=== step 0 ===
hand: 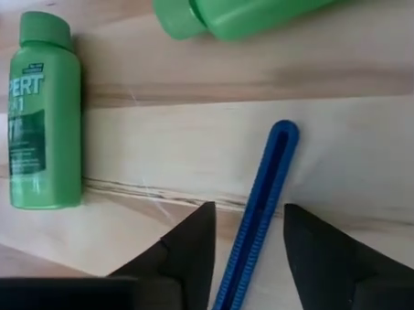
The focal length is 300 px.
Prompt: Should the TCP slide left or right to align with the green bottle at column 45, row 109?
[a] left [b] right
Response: a

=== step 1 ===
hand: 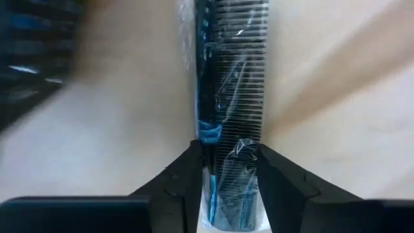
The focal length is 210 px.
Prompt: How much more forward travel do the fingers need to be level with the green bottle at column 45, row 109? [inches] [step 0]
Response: 0.7 inches.

